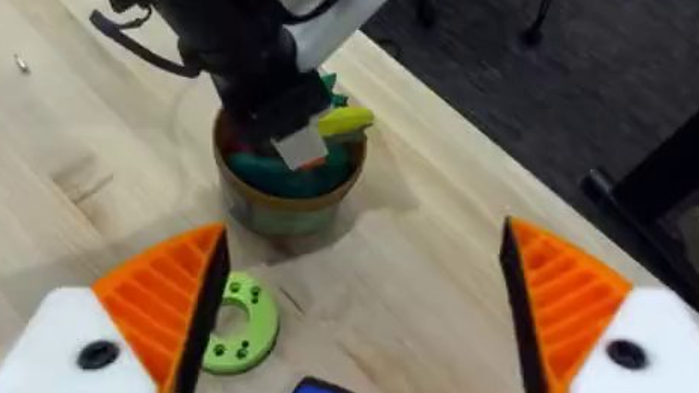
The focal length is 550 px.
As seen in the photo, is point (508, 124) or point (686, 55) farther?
point (686, 55)

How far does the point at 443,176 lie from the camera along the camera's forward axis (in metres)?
0.631

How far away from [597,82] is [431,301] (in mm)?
1830

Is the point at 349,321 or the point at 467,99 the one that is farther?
the point at 467,99

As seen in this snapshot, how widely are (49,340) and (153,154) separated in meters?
0.488

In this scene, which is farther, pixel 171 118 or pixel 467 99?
pixel 467 99

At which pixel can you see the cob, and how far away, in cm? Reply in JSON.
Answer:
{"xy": [346, 123], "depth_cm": 46.6}

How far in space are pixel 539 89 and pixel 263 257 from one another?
1717 millimetres

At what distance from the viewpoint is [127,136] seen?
23.07 inches

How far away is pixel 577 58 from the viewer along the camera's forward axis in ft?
7.002

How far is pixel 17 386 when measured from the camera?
0.108 m

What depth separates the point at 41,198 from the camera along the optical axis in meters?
0.533

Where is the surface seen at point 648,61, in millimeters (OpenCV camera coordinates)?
(1185, -537, 2197)

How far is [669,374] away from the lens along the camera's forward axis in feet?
0.362

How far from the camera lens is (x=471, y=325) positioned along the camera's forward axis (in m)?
0.541

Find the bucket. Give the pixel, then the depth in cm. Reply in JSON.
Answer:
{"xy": [290, 206], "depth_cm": 46.9}

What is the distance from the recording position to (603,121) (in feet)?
6.485

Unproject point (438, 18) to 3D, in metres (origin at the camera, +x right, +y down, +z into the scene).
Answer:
(0.338, -0.673, 2.103)

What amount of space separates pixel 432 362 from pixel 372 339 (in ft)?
0.197
